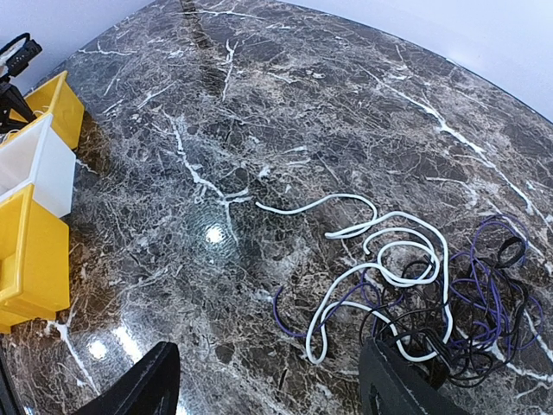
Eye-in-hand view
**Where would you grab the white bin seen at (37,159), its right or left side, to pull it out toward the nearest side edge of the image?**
left

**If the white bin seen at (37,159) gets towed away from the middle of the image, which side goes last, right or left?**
right

